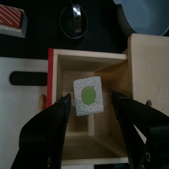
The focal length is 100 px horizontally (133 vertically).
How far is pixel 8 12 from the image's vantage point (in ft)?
0.711

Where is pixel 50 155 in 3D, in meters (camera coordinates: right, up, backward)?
(-0.026, -0.040, -0.078)

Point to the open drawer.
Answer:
[90, 142]

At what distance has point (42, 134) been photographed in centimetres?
7.1

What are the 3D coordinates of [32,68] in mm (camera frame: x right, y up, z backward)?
(-124, 29, -239)

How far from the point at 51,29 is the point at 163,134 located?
10.39 inches

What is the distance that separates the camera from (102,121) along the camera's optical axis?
24.3cm

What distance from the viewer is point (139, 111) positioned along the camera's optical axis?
0.287ft

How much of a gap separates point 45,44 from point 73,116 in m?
0.145

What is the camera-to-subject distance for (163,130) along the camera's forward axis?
0.071m

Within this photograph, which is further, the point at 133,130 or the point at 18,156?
the point at 133,130

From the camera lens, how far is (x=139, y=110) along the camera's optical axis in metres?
0.089

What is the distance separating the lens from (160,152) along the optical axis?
6.7 cm

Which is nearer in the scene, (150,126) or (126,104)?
(150,126)

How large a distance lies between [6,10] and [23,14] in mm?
31

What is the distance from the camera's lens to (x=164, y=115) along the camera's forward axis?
0.259ft

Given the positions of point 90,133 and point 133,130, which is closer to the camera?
point 133,130

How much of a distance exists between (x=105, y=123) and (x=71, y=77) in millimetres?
115
